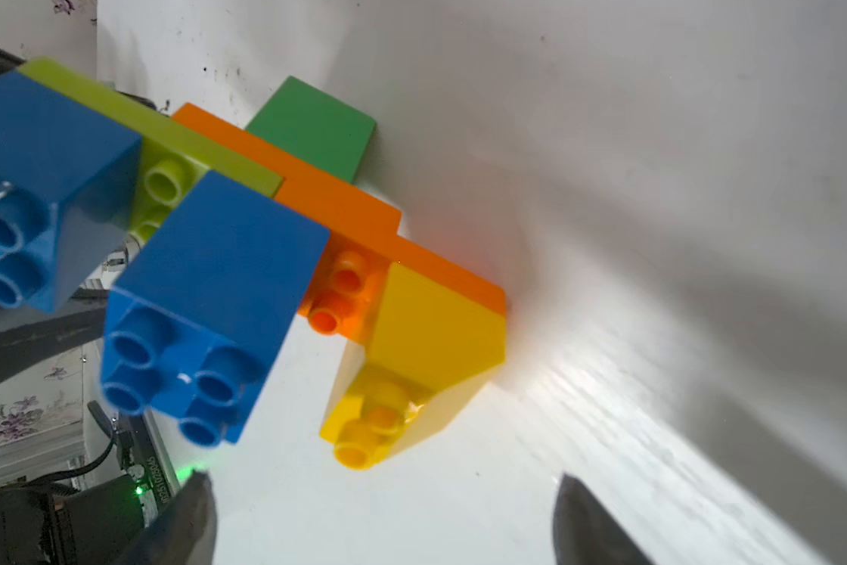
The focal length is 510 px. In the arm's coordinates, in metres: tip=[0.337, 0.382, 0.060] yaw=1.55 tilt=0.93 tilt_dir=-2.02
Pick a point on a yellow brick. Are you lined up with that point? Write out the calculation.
Yellow brick: at (436, 330)
Spot straight below the gripper: (539, 413)
Offset right in the picture ≈ -0.007 m
Offset up in the picture ≈ 0.024 m
Picture right, in the arm's axes = (cos(yaw), sin(yaw)) = (cos(1.55), sin(1.55)) = (0.021, 1.000)
Picture up, in the arm's axes = (-sin(yaw), cos(yaw)) = (-1.000, 0.021)
Move = offset right × picture right + offset up × picture up = -0.007 × (0.021, 1.000) + 0.024 × (-1.000, 0.021) = (-0.024, -0.006) m
Goal = tip + move = (0.337, 0.382) + (-0.024, -0.006) = (0.313, 0.376) m
Distance to move = √((-0.024)² + (-0.006)²) = 0.025 m
Lined up (within 0.02 m)? 0.025 ≥ 0.02, so no
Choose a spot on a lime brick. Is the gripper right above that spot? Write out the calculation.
Lime brick: at (162, 159)
Spot straight below the gripper: (539, 413)
Offset right in the picture ≈ -0.056 m
Offset up in the picture ≈ 0.059 m
Picture right, in the arm's axes = (cos(yaw), sin(yaw)) = (cos(1.55), sin(1.55)) = (0.021, 1.000)
Picture up, in the arm's axes = (-sin(yaw), cos(yaw)) = (-1.000, 0.021)
Move = offset right × picture right + offset up × picture up = -0.056 × (0.021, 1.000) + 0.059 × (-1.000, 0.021) = (-0.060, -0.055) m
Goal = tip + move = (0.337, 0.382) + (-0.060, -0.055) = (0.277, 0.327) m
Distance to move = √((-0.060)² + (-0.055)²) = 0.081 m
Lined up (within 0.02 m)? 0.081 ≥ 0.02, so no
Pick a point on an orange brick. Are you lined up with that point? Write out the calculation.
Orange brick: at (334, 204)
Spot straight below the gripper: (539, 413)
Offset right in the picture ≈ -0.034 m
Offset up in the picture ≈ 0.049 m
Picture right, in the arm's axes = (cos(yaw), sin(yaw)) = (cos(1.55), sin(1.55)) = (0.021, 1.000)
Picture up, in the arm's axes = (-sin(yaw), cos(yaw)) = (-1.000, 0.021)
Move = offset right × picture right + offset up × picture up = -0.034 × (0.021, 1.000) + 0.049 × (-1.000, 0.021) = (-0.050, -0.033) m
Goal = tip + move = (0.337, 0.382) + (-0.050, -0.033) = (0.287, 0.349) m
Distance to move = √((-0.050)² + (-0.033)²) = 0.060 m
Lined up (within 0.02 m)? 0.060 ≥ 0.02, so no
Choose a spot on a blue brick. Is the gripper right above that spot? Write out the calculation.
Blue brick: at (53, 181)
Spot straight below the gripper: (539, 413)
Offset right in the picture ≈ -0.053 m
Offset up in the picture ≈ 0.055 m
Picture right, in the arm's axes = (cos(yaw), sin(yaw)) = (cos(1.55), sin(1.55)) = (0.021, 1.000)
Picture up, in the arm's axes = (-sin(yaw), cos(yaw)) = (-1.000, 0.021)
Move = offset right × picture right + offset up × picture up = -0.053 × (0.021, 1.000) + 0.055 × (-1.000, 0.021) = (-0.056, -0.052) m
Goal = tip + move = (0.337, 0.382) + (-0.056, -0.052) = (0.281, 0.330) m
Distance to move = √((-0.056)² + (-0.052)²) = 0.076 m
Lined up (within 0.02 m)? 0.076 ≥ 0.02, so no
